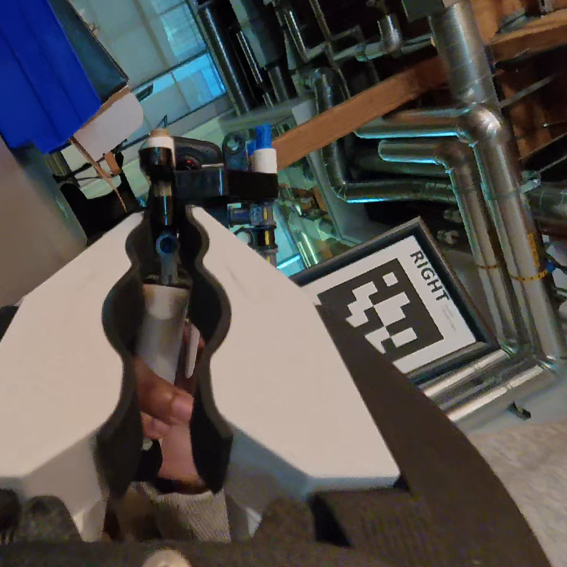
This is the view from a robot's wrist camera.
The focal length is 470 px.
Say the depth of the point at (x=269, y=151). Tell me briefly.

That's 5.8 inches.

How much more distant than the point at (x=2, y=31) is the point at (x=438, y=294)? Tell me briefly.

By about 19.6 inches.

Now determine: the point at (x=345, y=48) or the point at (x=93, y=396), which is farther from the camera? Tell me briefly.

The point at (x=345, y=48) sits farther back.

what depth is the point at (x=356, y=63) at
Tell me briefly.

Maybe 165.6 inches.

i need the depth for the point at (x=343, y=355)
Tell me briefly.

Roughly 3.5 inches from the viewpoint.

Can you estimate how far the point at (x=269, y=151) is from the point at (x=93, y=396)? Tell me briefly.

Looks like 3.9 inches.

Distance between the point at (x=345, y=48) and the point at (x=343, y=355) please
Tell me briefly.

Roughly 182.8 inches.

